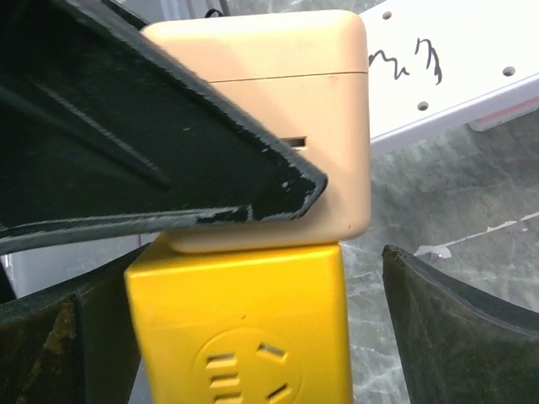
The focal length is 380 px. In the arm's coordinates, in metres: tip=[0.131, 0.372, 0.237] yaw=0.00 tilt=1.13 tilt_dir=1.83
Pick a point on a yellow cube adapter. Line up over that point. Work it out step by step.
Yellow cube adapter: pixel (237, 337)
Going straight down, the gripper lands at: (271, 252)
Offset right in the picture ≈ 0.016 m, ignoring height (the point only appears left of the landing spot because of the viewpoint)
Offset up in the picture ≈ -0.025 m
Picture right, in the arm's axes = (cos(yaw), sin(yaw)) = (cos(0.00), sin(0.00)) = (1.000, 0.000)
Picture up, in the arm's axes = (-sin(yaw), cos(yaw)) = (0.000, 1.000)
Move = offset right × picture right + offset up × picture up = 0.016 × (1.000, 0.000) + (-0.025) × (0.000, 1.000) = (0.016, -0.025) m
Target = tip + move = (0.131, 0.372) + (0.016, -0.025) = (0.147, 0.347) m
Distance to move = √(0.016² + (-0.025)²) = 0.030 m
Lined up to begin with (within 0.02 m)? 0.030 ≥ 0.02, so no
